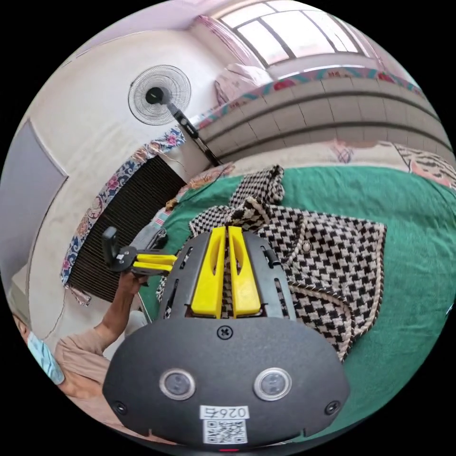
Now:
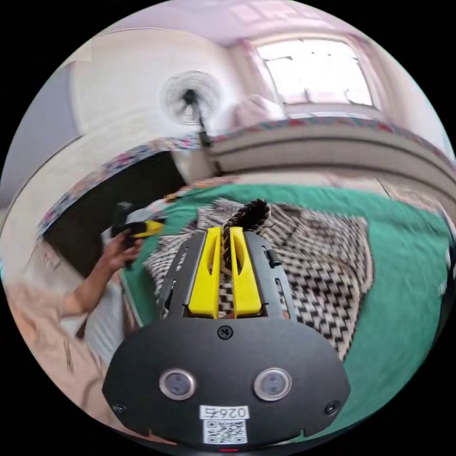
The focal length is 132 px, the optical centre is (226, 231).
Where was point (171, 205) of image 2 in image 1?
[171, 214]
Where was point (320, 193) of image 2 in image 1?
[326, 177]
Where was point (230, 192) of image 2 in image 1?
[223, 190]
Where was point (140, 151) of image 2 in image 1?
[127, 168]
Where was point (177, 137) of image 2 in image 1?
[161, 138]
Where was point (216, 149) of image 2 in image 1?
[204, 136]
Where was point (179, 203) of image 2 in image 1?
[178, 211]
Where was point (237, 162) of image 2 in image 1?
[231, 142]
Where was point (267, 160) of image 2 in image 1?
[262, 133]
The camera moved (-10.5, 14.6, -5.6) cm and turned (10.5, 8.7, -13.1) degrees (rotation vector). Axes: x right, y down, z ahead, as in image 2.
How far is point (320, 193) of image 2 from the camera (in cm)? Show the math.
In image 1: (326, 177)
Lens distortion: too large to triangulate
Depth by eye ≈ 49.5 cm
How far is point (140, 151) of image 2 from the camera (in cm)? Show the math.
In image 1: (127, 168)
Lens distortion: too large to triangulate
Depth by eye ≈ 106.1 cm
